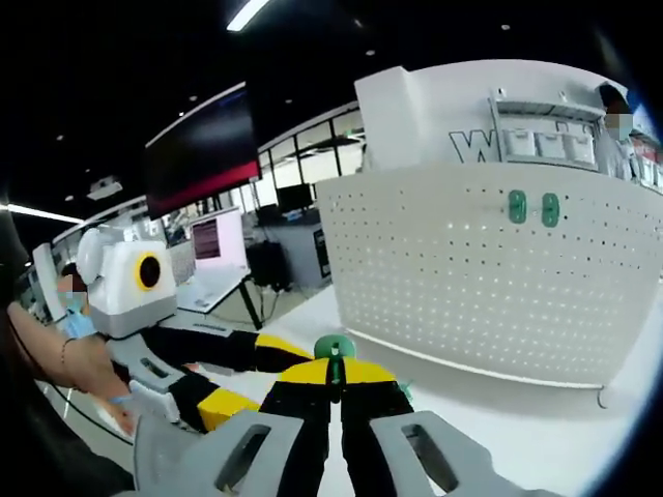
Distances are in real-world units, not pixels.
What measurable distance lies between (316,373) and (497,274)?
0.990ft

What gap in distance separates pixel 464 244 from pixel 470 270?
42 mm

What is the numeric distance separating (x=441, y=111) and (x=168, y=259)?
2.95 meters

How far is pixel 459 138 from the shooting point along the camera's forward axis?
2029mm

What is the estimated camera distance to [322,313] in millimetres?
649

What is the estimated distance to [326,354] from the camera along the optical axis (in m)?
0.12

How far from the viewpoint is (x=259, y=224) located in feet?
9.70

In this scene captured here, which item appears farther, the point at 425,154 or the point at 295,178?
the point at 295,178

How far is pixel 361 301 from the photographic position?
475mm

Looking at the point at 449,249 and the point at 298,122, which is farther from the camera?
the point at 298,122

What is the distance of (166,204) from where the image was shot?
0.66 meters

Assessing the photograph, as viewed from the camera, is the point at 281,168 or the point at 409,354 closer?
the point at 409,354

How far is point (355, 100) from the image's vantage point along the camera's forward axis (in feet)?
9.95

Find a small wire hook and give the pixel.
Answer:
(600,402)

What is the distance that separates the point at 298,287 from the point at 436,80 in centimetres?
324.5

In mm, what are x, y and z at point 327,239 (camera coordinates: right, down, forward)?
(-17, -36, 476)

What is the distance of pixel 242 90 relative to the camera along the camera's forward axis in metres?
0.49

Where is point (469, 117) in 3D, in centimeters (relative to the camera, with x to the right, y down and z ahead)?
(156.8, -162.6, 182.3)
